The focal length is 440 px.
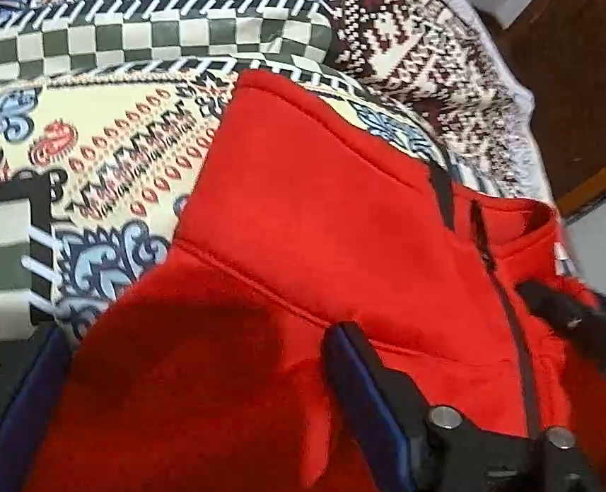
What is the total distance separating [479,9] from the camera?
175.9 centimetres

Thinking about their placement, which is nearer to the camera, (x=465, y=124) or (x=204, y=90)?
(x=204, y=90)

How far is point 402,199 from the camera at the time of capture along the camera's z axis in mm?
138

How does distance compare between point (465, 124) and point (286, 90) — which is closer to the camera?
point (286, 90)

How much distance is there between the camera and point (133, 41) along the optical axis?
19.1 centimetres

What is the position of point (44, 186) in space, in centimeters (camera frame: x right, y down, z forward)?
(-7.6, -1.7, 11.1)

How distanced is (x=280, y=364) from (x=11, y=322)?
7.7 cm

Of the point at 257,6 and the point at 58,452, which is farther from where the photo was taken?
the point at 257,6

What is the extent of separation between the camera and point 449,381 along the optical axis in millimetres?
131

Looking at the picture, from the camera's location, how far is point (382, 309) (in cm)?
12.1

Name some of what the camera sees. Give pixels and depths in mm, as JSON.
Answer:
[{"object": "red jacket", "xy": [269, 258], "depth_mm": 105}]

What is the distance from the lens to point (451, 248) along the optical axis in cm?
15.6

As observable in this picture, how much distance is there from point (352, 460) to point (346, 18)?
24.1cm

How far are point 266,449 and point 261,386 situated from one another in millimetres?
16

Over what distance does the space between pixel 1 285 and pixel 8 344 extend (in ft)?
0.059

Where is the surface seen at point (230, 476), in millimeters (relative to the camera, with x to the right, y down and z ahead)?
(-14, 54, 90)

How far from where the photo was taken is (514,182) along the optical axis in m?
0.366

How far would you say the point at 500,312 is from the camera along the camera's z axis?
0.167 meters
